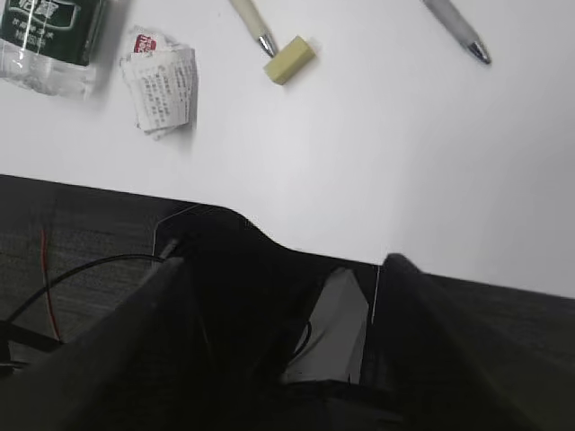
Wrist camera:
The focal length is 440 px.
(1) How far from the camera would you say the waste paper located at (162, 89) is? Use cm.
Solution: approx. 29.6 cm
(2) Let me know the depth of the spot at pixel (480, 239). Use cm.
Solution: approx. 28.7 cm
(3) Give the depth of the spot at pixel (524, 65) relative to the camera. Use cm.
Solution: approx. 26.6 cm
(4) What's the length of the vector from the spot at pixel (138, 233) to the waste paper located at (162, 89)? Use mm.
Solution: approx. 1042 mm
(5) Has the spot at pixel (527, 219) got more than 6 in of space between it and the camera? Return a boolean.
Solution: true
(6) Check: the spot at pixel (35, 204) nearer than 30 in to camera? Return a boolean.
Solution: false
